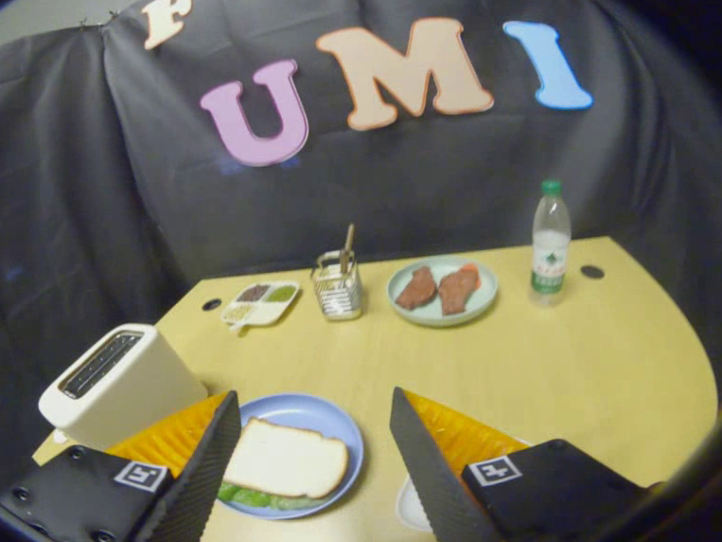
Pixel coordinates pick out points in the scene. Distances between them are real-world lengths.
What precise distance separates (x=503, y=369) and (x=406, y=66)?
0.72 meters

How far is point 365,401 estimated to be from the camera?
0.39m

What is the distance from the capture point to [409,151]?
27.06 inches

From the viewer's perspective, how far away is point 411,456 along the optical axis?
106 mm

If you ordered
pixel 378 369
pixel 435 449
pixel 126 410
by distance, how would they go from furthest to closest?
pixel 378 369, pixel 126 410, pixel 435 449

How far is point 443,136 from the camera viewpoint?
2.133 feet

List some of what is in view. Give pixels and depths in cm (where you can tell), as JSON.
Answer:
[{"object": "wire cutlery holder", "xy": [339, 284]}, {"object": "water bottle", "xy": [549, 244]}, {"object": "white tray", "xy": [412, 505]}, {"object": "small divided dish", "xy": [261, 300], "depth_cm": 66.2}, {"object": "yellow table", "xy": [587, 371]}, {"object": "white toaster", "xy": [121, 385], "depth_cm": 26.8}]

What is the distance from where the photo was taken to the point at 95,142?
668 mm

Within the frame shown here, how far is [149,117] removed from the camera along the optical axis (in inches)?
28.41

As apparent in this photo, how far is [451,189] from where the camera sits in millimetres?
717

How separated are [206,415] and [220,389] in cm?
40.9

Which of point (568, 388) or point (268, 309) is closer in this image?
point (568, 388)

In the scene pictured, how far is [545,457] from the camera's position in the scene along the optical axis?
2.62 inches

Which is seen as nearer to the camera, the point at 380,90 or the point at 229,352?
the point at 229,352

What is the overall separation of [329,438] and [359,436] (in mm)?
34

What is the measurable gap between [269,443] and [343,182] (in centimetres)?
67.8

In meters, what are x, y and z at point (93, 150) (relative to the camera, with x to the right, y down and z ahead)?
(-0.871, -0.484, 0.667)

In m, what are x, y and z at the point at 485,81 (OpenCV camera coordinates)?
(0.309, -0.498, 0.548)
